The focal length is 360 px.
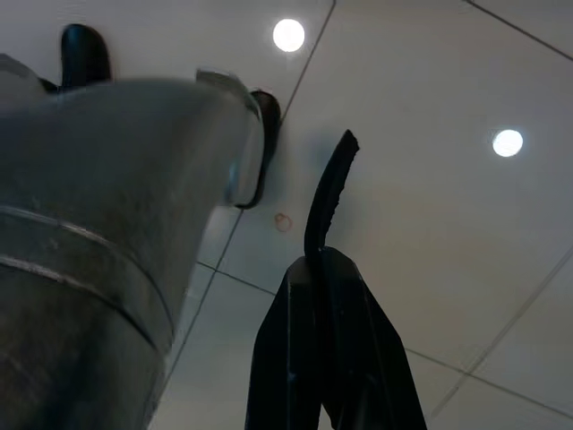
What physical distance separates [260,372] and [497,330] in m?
0.77

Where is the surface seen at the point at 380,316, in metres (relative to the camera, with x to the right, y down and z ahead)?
(0.020, 0.023, 0.077)

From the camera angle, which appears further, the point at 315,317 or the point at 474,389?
the point at 474,389

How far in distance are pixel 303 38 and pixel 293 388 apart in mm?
556

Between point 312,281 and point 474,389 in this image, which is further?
point 474,389

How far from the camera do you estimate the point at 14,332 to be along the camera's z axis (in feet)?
0.32

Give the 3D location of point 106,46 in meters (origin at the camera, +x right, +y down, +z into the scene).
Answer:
(-0.276, -0.254, 0.554)

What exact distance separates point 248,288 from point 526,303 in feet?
1.70

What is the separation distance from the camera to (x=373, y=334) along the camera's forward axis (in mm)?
72

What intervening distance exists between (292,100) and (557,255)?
54.5cm

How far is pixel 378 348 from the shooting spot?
70 mm

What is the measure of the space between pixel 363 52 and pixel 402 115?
11.3 centimetres

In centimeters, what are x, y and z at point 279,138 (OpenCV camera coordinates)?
(-1.1, -11.6, 57.8)

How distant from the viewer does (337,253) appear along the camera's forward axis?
0.10m

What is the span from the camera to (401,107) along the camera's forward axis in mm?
563

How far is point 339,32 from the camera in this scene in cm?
54.0

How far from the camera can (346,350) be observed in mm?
68

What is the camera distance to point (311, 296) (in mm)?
81

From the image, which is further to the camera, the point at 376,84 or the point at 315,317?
the point at 376,84

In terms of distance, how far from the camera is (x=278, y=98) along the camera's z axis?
56.2 cm

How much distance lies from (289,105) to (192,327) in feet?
1.40
